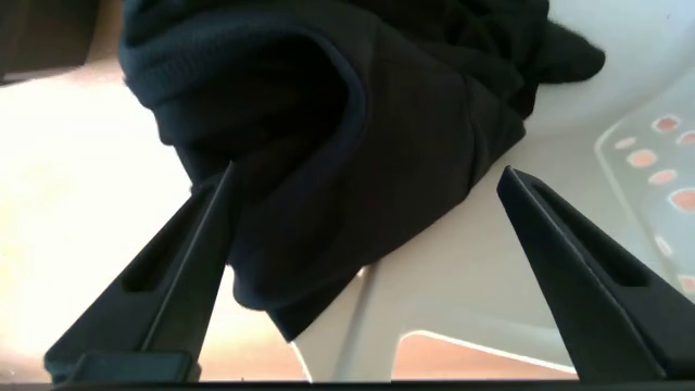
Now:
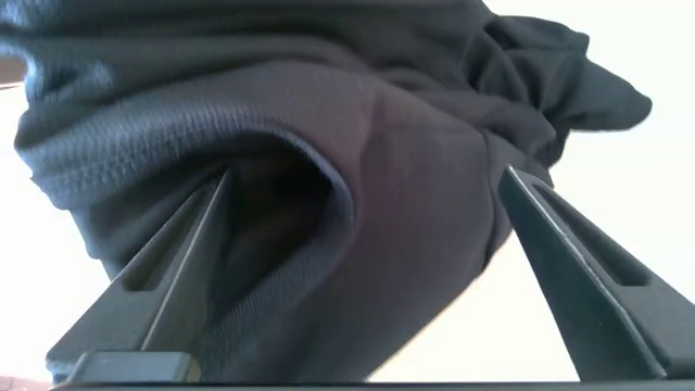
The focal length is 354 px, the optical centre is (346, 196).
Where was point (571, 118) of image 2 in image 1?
[538, 72]
